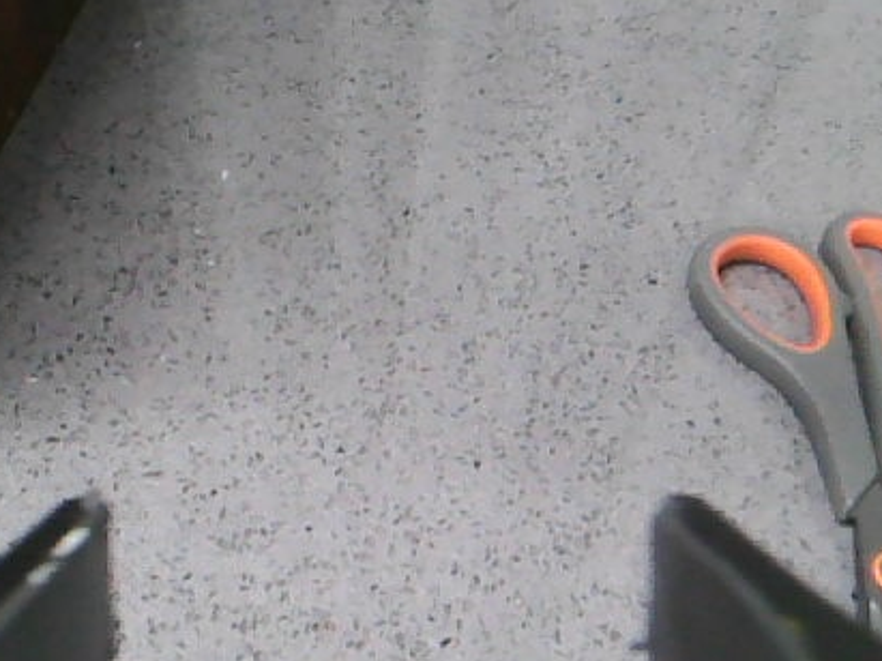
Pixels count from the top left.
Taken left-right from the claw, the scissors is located 12.8 centimetres right.
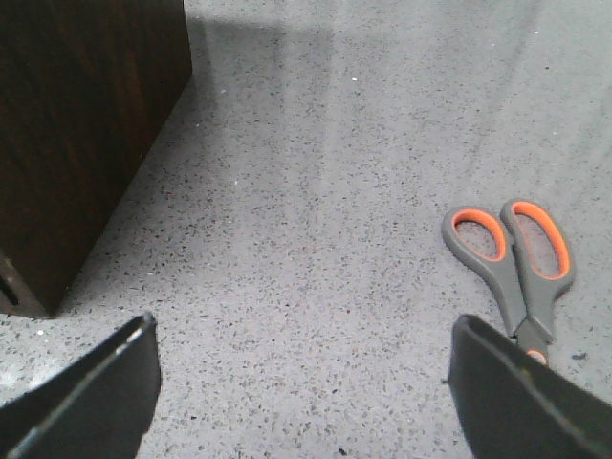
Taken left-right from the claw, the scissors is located 12.8 centimetres right.
